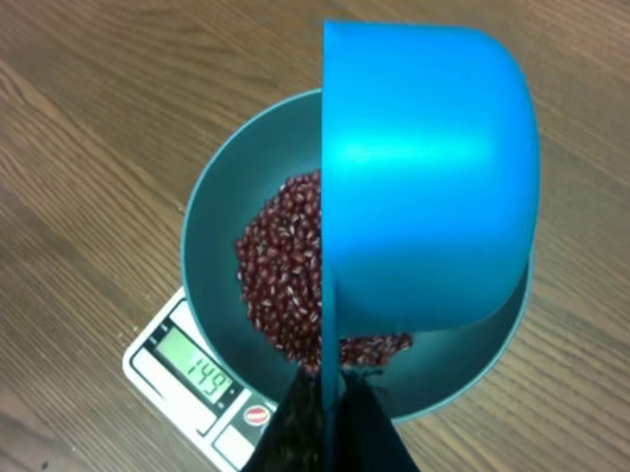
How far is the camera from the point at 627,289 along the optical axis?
0.989 ft

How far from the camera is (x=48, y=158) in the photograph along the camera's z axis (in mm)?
351

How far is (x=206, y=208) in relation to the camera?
0.235 m

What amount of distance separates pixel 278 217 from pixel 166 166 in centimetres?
12.2

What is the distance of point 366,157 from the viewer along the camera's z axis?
0.274ft

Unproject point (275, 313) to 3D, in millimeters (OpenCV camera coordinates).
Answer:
(-21, 43, 253)

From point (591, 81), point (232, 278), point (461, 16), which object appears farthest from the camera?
point (461, 16)

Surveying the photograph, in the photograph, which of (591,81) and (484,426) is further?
(591,81)

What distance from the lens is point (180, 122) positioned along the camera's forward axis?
35.5 cm

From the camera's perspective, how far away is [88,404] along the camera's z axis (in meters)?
0.301

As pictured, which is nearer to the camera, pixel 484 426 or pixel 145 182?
pixel 484 426

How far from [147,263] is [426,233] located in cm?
27.7

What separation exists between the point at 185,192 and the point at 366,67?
0.887ft

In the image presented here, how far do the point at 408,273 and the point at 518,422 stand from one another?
25.0cm

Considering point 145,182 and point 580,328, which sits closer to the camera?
point 580,328

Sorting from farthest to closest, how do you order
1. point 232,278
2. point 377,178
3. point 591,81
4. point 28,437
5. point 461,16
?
point 461,16 → point 591,81 → point 28,437 → point 232,278 → point 377,178

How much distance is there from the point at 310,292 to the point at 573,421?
0.192 m

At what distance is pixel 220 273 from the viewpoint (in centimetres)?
24.6

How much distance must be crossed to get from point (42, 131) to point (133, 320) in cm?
16.7

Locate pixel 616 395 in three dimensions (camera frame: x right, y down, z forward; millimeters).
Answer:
(198, 105, 283)

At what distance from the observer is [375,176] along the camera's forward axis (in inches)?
3.29

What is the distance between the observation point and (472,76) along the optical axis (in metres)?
0.089

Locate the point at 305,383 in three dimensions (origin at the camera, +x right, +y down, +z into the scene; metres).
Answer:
(-0.002, 0.028, 0.086)
